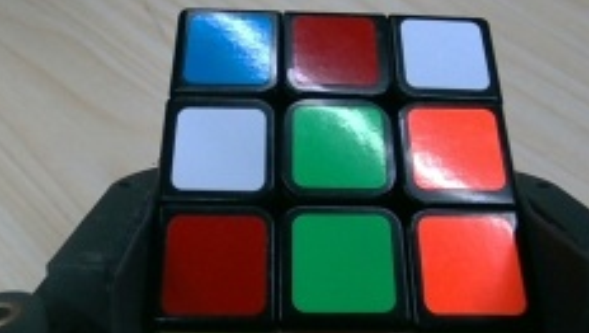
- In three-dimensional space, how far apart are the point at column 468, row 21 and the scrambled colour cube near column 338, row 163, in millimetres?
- Just about 33 millimetres.
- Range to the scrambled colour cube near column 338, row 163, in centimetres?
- It's about 7.7 centimetres away.
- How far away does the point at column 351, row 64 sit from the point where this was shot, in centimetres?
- Looks like 8.4 centimetres.
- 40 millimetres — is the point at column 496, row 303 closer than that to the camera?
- no
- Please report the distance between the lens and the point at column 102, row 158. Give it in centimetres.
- Close to 18.1 centimetres.
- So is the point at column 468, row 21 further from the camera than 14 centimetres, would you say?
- no
